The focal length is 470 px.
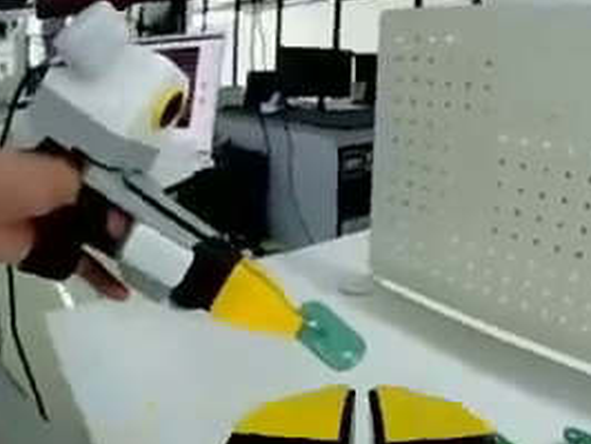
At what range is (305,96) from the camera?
3.005m

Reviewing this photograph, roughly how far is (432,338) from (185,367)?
0.901ft

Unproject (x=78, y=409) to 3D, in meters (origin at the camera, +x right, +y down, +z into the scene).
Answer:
(-0.207, 0.179, 0.385)

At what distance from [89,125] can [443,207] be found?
429 millimetres

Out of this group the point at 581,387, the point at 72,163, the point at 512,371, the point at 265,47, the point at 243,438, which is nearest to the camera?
the point at 243,438

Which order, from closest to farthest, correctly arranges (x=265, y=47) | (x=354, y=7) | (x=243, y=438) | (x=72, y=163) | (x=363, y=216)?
(x=243, y=438), (x=72, y=163), (x=363, y=216), (x=354, y=7), (x=265, y=47)

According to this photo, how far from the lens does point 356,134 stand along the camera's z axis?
7.923ft

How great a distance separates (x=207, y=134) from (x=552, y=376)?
2.213ft

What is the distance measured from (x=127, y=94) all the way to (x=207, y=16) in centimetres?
652.8

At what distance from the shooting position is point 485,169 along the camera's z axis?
47.9 centimetres

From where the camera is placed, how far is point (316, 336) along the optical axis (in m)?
0.240

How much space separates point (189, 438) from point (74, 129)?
27.5cm

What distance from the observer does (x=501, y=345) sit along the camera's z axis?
48.5 cm

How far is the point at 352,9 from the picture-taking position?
4.368 metres

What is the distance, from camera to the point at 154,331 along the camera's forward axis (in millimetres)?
524

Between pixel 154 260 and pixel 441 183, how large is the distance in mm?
406

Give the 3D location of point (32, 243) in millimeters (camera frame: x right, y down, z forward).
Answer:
(-144, 15, 228)

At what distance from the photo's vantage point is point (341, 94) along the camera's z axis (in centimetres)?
313.5

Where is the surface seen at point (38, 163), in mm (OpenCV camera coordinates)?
(-133, -26, 214)

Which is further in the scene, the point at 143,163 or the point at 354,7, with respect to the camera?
the point at 354,7

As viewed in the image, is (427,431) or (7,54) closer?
(427,431)

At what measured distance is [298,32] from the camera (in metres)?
5.061
